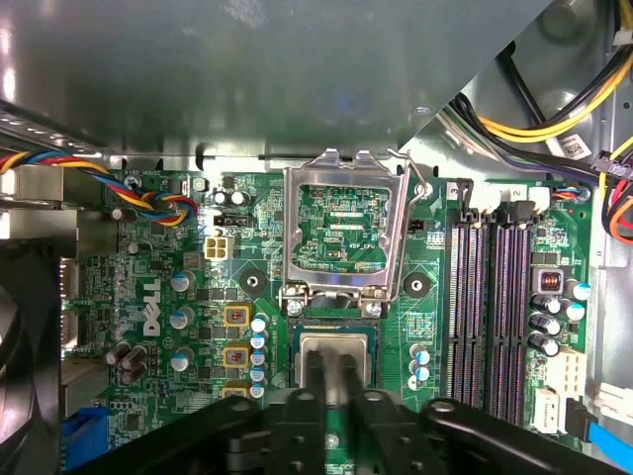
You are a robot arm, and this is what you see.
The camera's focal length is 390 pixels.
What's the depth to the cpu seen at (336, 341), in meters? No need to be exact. About 0.17 meters.
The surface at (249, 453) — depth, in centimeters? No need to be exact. About 10 centimeters.
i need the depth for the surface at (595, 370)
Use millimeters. About 194 millimeters.
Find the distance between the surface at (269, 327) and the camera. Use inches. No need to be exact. About 7 inches.
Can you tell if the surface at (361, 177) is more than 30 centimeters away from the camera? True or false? False.
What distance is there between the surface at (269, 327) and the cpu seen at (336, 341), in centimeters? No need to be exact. About 3 centimeters.
